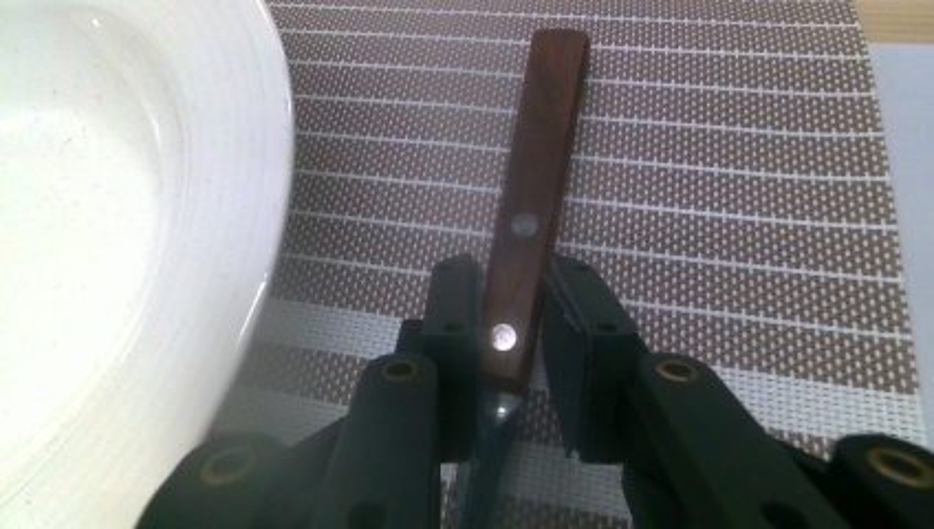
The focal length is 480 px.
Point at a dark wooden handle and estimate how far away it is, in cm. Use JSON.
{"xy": [556, 69], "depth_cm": 12.6}
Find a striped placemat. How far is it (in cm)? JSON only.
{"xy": [728, 219], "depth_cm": 11.5}
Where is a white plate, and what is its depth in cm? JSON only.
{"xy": [146, 104], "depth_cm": 12.9}
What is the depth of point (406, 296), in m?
0.118
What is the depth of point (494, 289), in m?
0.090
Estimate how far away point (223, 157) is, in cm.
10.1
